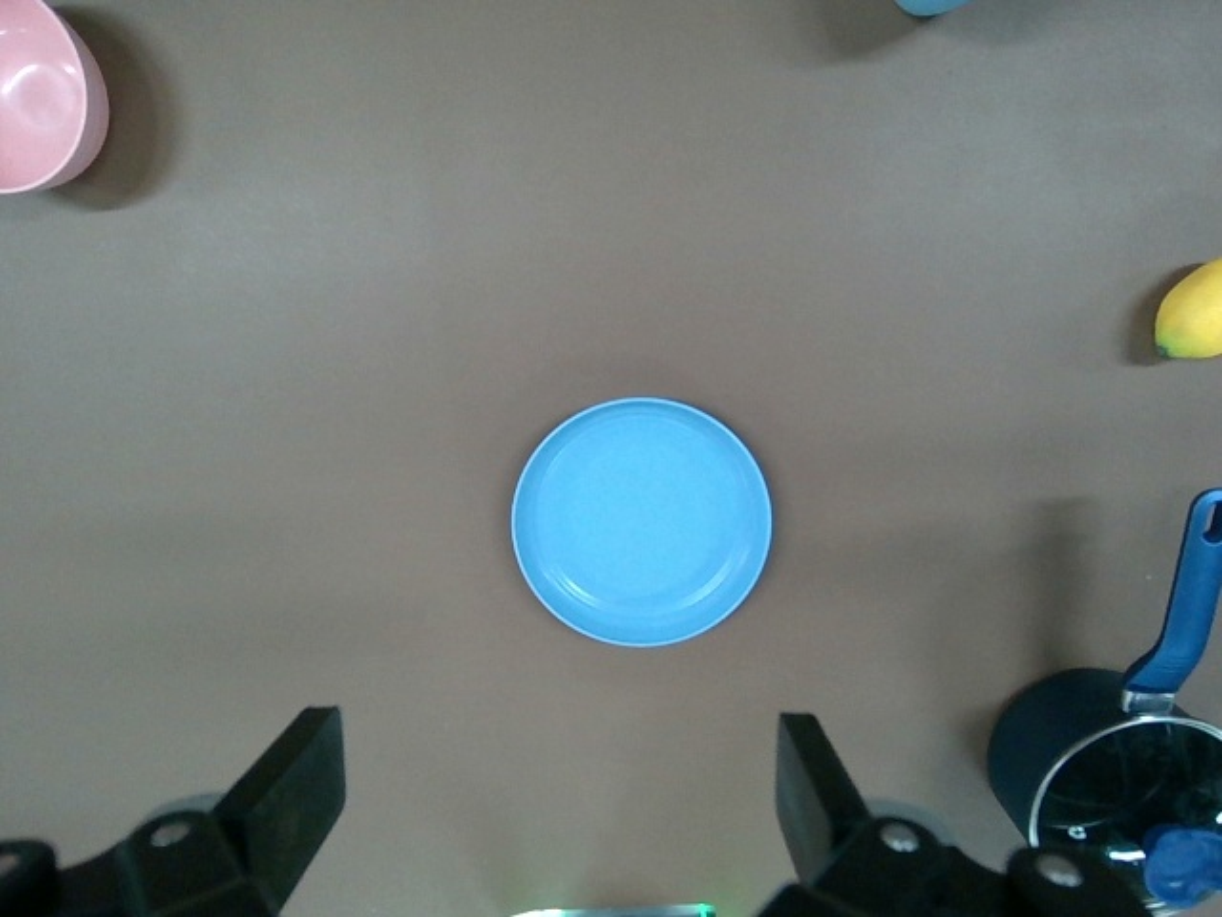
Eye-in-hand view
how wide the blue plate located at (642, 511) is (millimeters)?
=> Looks like 197 mm.
